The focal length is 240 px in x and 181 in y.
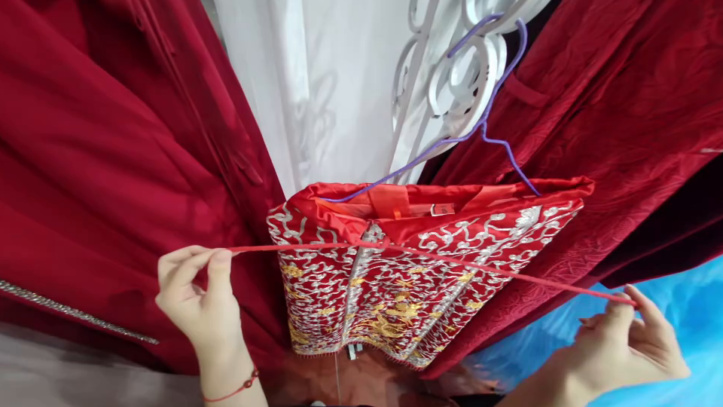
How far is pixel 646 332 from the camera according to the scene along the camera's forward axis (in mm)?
217

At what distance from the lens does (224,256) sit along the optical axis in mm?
213

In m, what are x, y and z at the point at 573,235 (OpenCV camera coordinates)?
(0.315, 0.064, 0.356)

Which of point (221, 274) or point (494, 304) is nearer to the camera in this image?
point (221, 274)

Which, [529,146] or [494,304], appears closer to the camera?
[529,146]

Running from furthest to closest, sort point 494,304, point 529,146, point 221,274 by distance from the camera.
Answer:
point 494,304, point 529,146, point 221,274

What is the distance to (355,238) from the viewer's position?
0.228 meters

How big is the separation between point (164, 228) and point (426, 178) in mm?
521

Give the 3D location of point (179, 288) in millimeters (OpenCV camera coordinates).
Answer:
(-160, 99, 198)

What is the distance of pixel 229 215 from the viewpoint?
352 millimetres

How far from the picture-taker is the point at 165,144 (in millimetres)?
232

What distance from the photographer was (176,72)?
0.239 m

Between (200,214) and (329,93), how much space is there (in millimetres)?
433

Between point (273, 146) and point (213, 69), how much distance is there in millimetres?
298

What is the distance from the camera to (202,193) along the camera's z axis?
29.3cm

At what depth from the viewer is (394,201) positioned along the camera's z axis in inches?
10.88

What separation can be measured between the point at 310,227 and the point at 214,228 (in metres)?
0.161

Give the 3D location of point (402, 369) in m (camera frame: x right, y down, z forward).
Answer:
(0.204, 1.079, 1.090)

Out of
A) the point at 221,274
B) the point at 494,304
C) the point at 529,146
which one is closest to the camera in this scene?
the point at 221,274

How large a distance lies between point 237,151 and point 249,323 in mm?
634

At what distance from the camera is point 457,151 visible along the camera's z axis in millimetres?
506

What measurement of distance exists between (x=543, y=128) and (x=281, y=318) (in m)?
0.758
